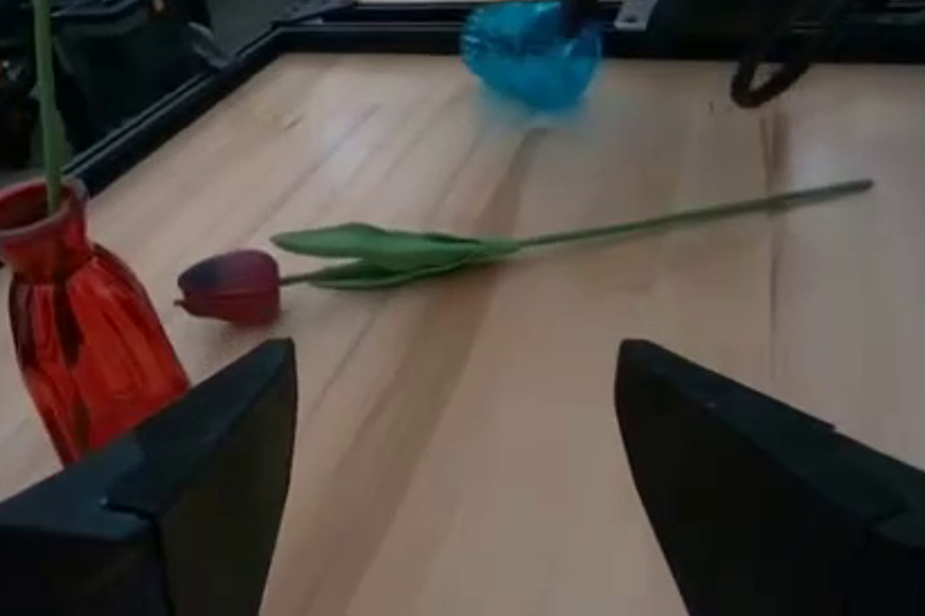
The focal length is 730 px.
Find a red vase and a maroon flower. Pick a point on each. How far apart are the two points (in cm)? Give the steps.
Red vase: pixel (102, 367), depth ≈ 24.5 cm
Maroon flower: pixel (230, 282), depth ≈ 31.8 cm
Gap across the image ≈ 3.7 cm
Depth gap = 31.8 − 24.5 = 7.3 cm
Straight-line distance = √(gap across the image² + depth gap²) = √(3.7² + 7.3²) = 8.2 cm
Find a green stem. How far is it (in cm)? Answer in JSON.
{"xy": [50, 158], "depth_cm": 22.9}
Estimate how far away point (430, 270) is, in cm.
34.4
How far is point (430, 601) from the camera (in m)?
0.216
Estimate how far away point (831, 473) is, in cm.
6.6
